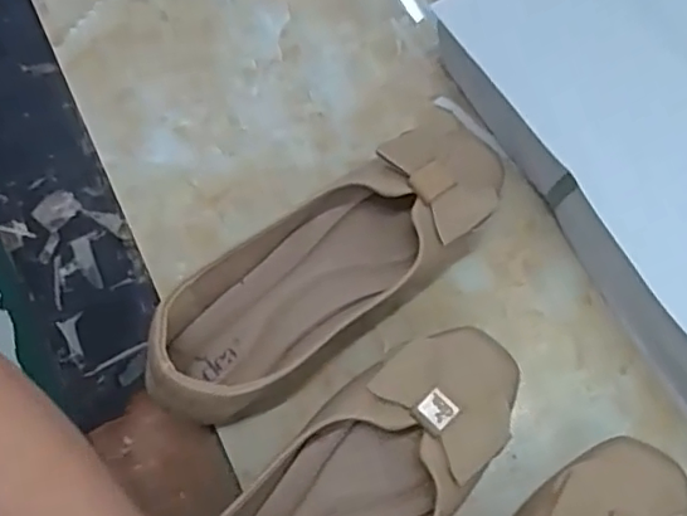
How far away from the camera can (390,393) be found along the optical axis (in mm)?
379

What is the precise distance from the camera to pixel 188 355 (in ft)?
1.383

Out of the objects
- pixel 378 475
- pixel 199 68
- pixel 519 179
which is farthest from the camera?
pixel 199 68

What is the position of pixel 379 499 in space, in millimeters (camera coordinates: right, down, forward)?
(20, 134, 392)

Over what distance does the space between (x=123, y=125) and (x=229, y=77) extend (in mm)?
84

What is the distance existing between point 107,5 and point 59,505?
15.35 inches

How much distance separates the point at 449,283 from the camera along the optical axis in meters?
0.445

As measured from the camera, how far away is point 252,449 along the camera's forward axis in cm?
42.2

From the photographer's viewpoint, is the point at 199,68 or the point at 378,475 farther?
the point at 199,68

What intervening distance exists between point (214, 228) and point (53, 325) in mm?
122

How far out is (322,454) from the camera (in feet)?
1.312

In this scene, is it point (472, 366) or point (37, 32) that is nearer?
point (472, 366)

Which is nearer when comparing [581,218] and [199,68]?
[581,218]

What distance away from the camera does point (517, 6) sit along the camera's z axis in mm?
462

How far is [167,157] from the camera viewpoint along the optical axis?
497 millimetres

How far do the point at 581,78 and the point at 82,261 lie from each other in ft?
1.152

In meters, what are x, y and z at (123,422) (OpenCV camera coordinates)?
(-0.135, 0.101, 0.433)

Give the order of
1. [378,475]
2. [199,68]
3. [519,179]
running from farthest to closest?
[199,68], [519,179], [378,475]

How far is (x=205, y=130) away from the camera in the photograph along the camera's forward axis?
0.504 m

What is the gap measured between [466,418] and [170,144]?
0.281 metres

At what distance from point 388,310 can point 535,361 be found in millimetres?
95

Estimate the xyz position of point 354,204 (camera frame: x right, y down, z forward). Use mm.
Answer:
(7, -35, 460)

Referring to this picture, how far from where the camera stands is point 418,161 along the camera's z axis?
16.63 inches
